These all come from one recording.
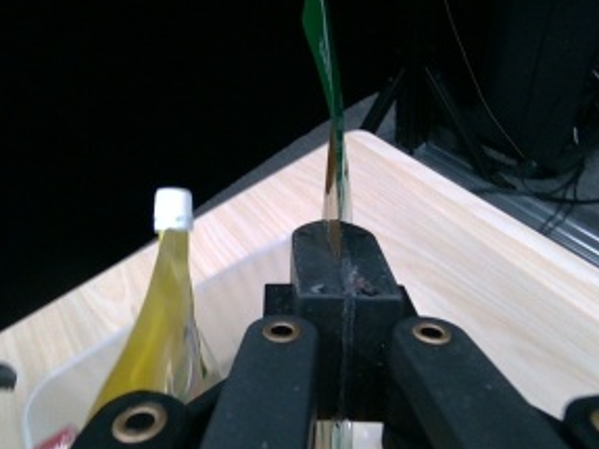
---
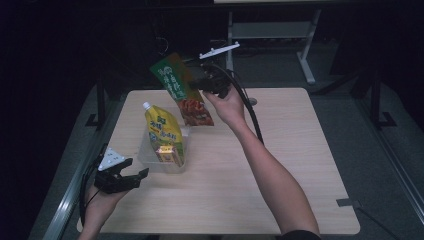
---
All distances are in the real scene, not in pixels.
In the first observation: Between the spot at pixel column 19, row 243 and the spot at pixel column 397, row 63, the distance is one hundred fourteen centimetres.
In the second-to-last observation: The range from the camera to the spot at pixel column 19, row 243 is eighty-nine centimetres.
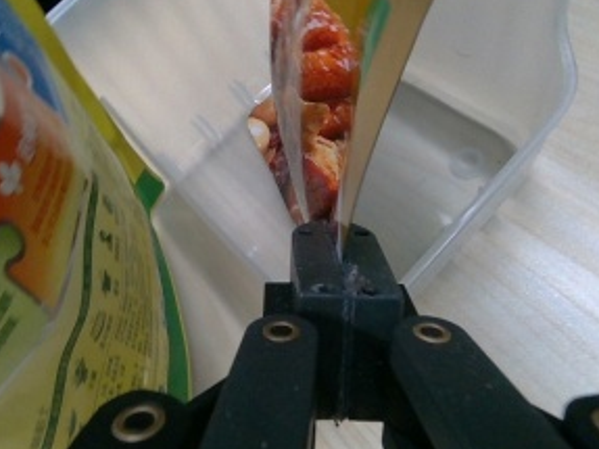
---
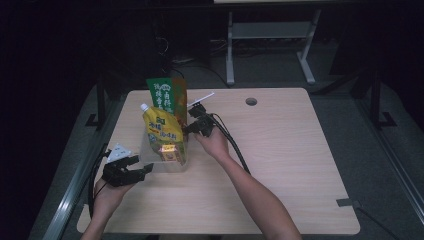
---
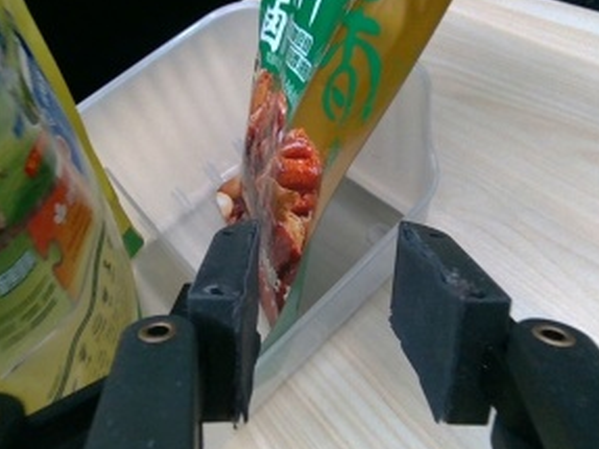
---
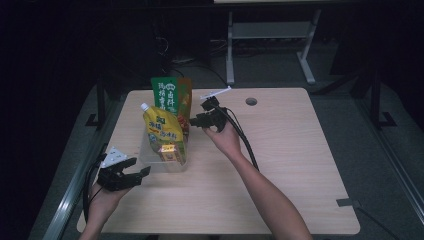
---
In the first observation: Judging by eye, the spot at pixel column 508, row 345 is thirty-six centimetres from the camera.
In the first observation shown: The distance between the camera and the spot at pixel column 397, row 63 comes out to one hundred forty centimetres.
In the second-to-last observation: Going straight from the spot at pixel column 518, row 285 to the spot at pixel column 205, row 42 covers twenty centimetres.
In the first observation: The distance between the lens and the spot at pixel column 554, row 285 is forty centimetres.
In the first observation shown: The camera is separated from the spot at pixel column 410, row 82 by one hundred forty-two centimetres.
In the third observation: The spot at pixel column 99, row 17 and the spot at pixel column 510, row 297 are eighteen centimetres apart.
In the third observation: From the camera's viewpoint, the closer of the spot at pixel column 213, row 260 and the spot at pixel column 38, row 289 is the spot at pixel column 38, row 289.
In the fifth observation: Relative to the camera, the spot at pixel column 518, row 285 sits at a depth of twenty-two centimetres.
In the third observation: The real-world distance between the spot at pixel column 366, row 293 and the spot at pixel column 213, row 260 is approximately fourteen centimetres.
